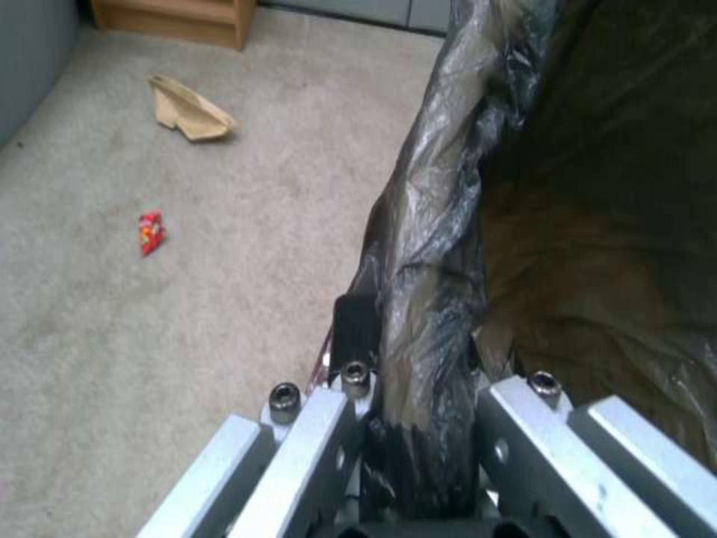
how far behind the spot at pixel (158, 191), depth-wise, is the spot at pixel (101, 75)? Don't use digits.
Seventeen centimetres.
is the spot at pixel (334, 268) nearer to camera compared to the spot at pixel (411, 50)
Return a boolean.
True
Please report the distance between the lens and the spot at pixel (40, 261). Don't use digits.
Fifty-five centimetres.
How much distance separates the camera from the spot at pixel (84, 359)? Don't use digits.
Forty-eight centimetres.
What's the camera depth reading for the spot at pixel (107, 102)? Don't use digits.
Seventy-eight centimetres.
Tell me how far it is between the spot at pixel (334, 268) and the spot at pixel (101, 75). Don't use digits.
Sixty-seven centimetres.
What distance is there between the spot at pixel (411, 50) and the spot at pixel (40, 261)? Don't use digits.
One hundred two centimetres.
